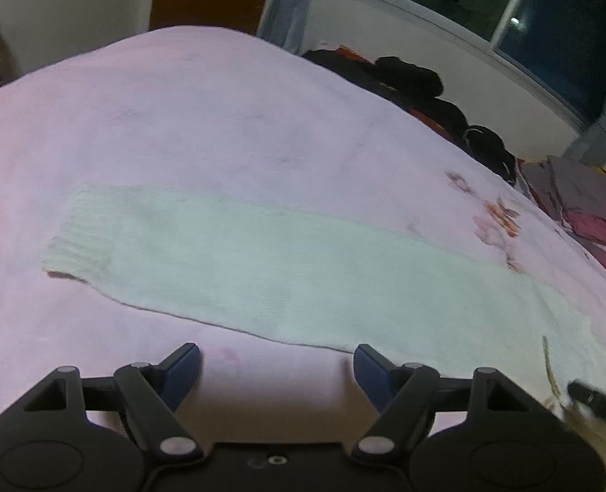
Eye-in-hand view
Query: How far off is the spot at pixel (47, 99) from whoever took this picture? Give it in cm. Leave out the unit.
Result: 20.6
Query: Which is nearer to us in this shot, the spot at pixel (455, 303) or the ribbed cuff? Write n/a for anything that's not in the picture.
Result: ribbed cuff
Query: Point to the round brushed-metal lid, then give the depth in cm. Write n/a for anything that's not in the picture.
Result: n/a
